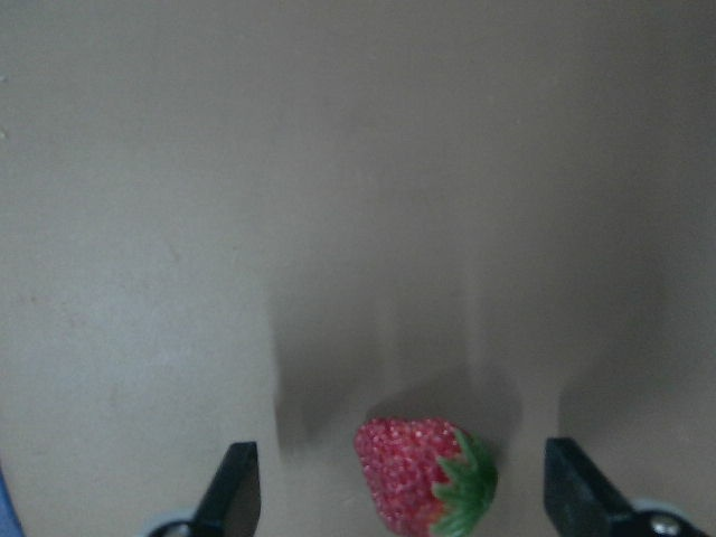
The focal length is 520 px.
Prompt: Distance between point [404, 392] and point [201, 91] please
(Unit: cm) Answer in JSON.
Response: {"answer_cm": 10.1}

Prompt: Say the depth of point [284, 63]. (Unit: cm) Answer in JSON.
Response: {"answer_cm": 13.6}

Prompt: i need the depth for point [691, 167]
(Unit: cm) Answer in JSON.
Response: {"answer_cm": 14.0}

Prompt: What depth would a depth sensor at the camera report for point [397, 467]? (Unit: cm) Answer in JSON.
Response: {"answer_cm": 13.7}

